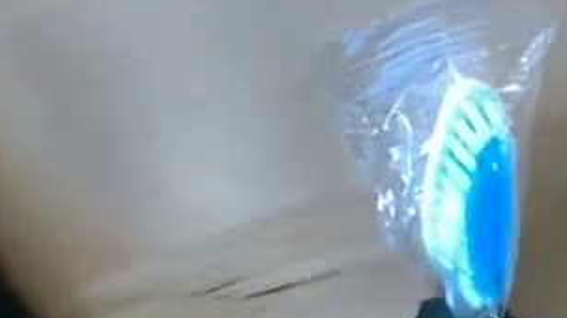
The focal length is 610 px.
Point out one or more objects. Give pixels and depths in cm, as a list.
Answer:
- wrapped blue toothbrush [470, 221]: 8.4 cm

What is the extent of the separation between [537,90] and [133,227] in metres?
0.075

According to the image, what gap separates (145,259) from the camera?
118 mm

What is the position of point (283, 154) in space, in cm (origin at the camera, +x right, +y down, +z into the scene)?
(0.0, -0.1, 10.1)

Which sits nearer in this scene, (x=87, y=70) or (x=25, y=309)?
(x=87, y=70)

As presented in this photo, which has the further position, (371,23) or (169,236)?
(169,236)

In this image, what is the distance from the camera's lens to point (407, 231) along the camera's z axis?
0.315 feet

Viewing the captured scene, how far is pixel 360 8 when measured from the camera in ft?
0.293

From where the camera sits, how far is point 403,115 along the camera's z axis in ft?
0.298

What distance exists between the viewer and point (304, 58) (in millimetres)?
95

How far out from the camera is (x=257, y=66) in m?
0.098

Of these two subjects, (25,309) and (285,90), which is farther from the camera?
(25,309)

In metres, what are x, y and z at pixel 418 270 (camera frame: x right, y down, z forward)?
(0.022, 0.018, 0.097)

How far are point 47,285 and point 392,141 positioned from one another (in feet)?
0.257

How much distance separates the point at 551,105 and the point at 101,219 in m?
0.081

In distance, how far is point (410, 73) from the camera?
89 mm

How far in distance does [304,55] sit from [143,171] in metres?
0.037

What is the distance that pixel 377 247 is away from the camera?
3.95 inches
